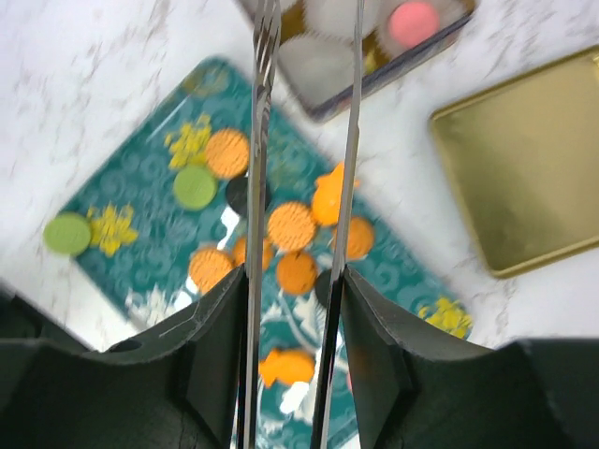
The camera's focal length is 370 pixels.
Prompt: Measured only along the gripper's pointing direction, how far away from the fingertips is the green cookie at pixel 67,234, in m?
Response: about 0.163 m

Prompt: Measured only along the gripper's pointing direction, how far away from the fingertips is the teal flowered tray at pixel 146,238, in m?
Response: about 0.162 m

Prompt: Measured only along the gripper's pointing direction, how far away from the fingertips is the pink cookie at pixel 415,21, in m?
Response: about 0.287 m

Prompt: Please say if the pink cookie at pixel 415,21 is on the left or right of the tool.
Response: right

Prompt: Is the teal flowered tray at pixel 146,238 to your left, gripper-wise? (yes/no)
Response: yes

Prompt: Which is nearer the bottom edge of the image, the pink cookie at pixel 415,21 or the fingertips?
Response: the fingertips

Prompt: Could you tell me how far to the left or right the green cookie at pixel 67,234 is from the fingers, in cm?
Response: left: 24.0 cm

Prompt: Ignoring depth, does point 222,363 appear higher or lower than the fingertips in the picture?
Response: lower

